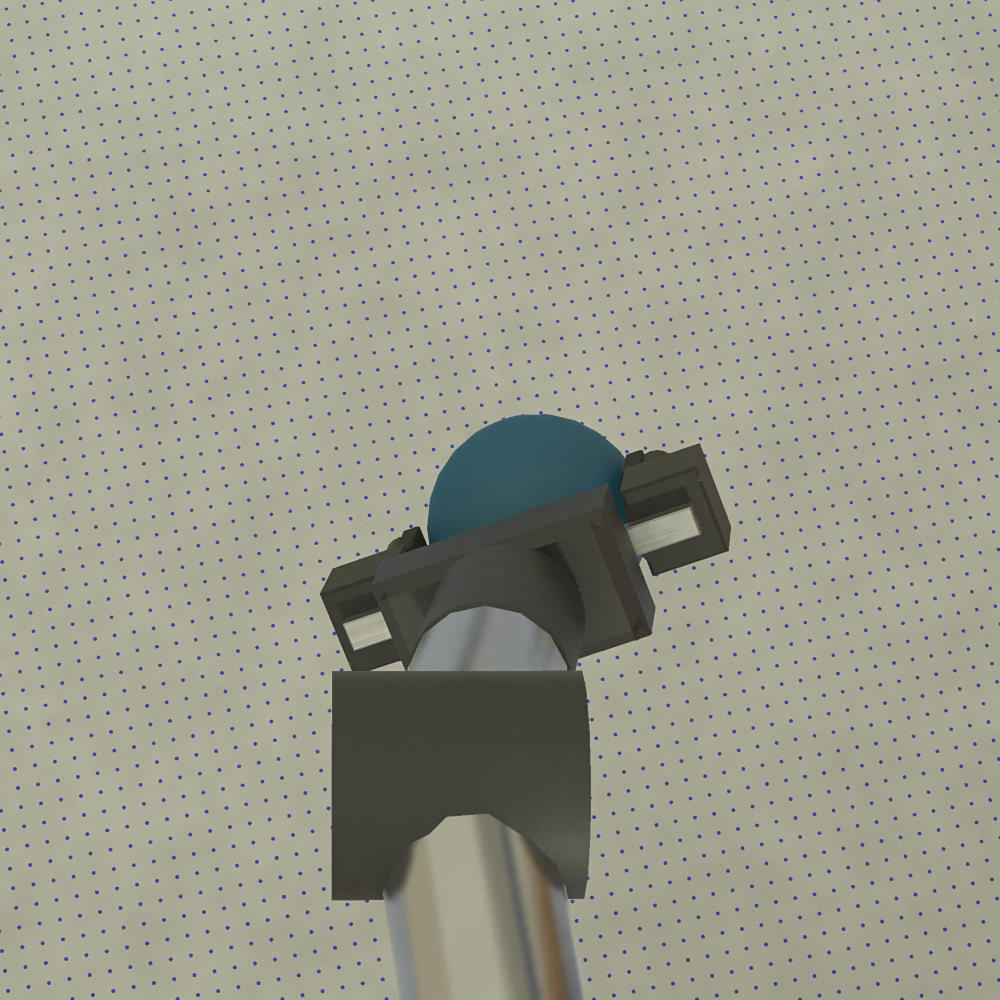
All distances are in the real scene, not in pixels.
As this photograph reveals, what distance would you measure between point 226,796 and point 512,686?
114.6cm

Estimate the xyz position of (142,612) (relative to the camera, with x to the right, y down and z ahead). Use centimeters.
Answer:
(-22.3, 7.0, 185.4)

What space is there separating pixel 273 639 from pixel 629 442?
26.3 cm

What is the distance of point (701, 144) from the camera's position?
6.535ft

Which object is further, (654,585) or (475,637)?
(654,585)

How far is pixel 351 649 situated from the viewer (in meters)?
0.867

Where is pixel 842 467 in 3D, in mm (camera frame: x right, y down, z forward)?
(221, -21, 1914)

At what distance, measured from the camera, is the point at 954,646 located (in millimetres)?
1875

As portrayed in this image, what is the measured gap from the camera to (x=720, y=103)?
2004 mm

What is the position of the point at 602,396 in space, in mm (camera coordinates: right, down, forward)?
(66, -67, 1923)

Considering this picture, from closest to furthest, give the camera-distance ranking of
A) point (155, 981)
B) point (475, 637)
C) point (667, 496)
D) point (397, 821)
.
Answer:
1. point (397, 821)
2. point (475, 637)
3. point (667, 496)
4. point (155, 981)

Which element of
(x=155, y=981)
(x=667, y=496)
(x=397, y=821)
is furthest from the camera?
(x=155, y=981)

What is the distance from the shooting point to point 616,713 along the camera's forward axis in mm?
1847

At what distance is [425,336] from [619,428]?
0.140 metres

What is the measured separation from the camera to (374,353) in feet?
6.315

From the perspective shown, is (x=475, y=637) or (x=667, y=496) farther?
(x=667, y=496)

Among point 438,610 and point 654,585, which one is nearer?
point 438,610

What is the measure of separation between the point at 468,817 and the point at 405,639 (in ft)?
0.509

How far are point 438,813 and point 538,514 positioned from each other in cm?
17.1

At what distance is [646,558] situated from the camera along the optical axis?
0.849 m

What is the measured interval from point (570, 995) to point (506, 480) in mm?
240

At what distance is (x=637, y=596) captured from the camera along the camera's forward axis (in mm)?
819

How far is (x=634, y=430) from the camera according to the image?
1.916 m
